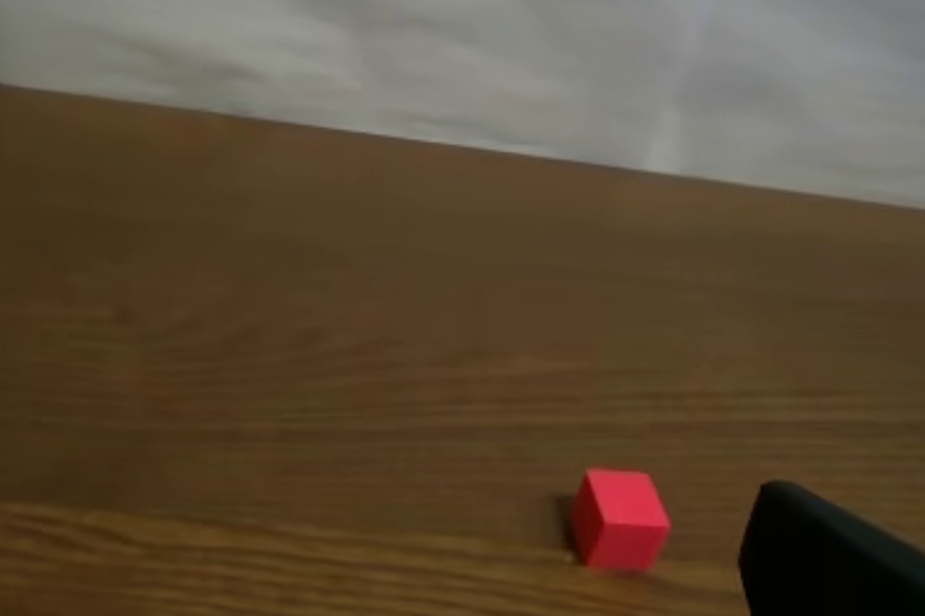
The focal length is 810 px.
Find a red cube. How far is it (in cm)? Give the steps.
Position in the image: (619, 514)
Edge pixels: (620, 472), (620, 569)
Size in the image = 569 - 472 = 97 px
True size ≈ 3.6 cm
Depth = focal length × true size / size in the image = 810 × 3.6 / 97 = 30.1 cm
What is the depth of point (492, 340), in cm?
42.9
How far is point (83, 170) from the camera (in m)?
0.52
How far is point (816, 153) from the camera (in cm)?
64.9
